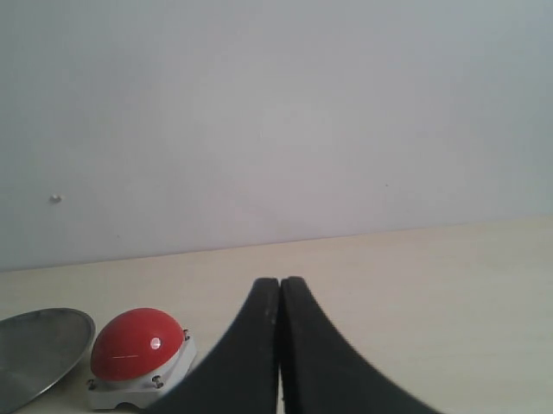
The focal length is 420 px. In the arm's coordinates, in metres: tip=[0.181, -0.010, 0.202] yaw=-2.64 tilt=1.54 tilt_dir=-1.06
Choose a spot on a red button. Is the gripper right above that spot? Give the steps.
Red button: at (141, 340)
Going straight down, the gripper lands: below the picture
Offset right in the picture: about -0.155 m
Offset up in the picture: about 0.229 m
Picture right, in the arm's axes = (cos(yaw), sin(yaw)) = (cos(-2.64), sin(-2.64)) = (-0.877, -0.481)
Picture up, in the arm's axes = (-sin(yaw), cos(yaw)) = (0.481, -0.877)
Move = offset right * picture right + offset up * picture up = -0.155 * (-0.877, -0.481) + 0.229 * (0.481, -0.877) = (0.246, -0.126) m
Goal = tip + move = (0.181, -0.010) + (0.246, -0.126) = (0.427, -0.136) m
Length of the move = sqrt(0.246^2 + (-0.126)^2) = 0.276 m
Lined up (within 0.02 m)? 0.276 >= 0.02, so no
